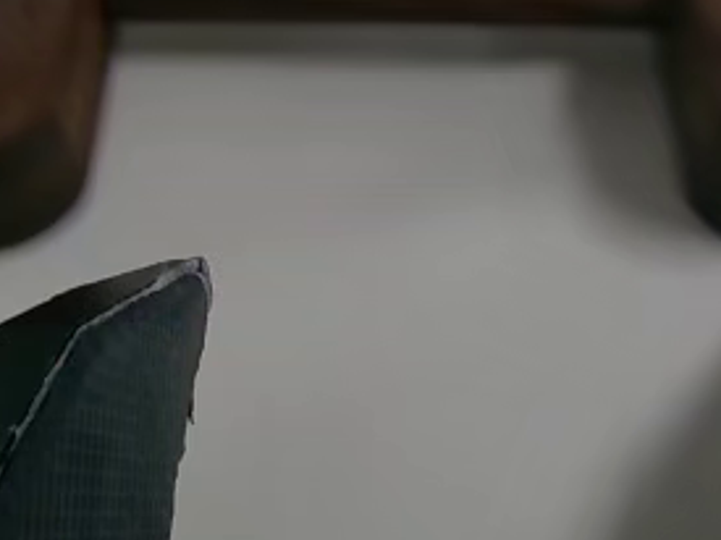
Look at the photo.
the spot at (x=465, y=517) camera distance (metres):
0.106
the spot at (x=407, y=93) camera distance (metres):
0.134
the spot at (x=544, y=457) camera distance (metres):
0.109
the spot at (x=470, y=512) camera distance (metres):
0.106
the spot at (x=512, y=509) camera distance (metres):
0.106
the spot at (x=174, y=114) camera distance (metres):
0.133
